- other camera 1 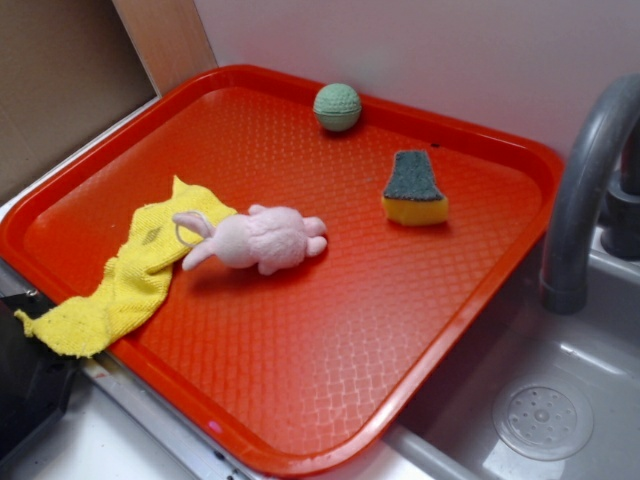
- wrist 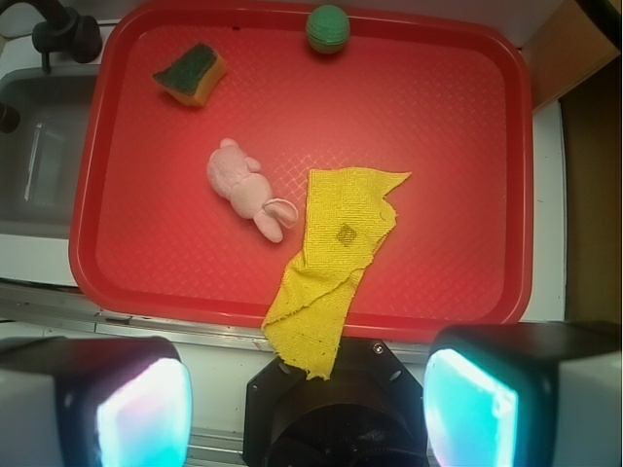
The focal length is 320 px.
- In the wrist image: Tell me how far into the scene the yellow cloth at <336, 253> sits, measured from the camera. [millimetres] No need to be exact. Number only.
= 292
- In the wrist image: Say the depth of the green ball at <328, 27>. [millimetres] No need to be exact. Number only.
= 291
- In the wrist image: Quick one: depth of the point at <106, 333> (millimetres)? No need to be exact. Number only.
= 303
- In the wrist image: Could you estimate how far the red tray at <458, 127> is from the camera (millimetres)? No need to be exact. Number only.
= 311
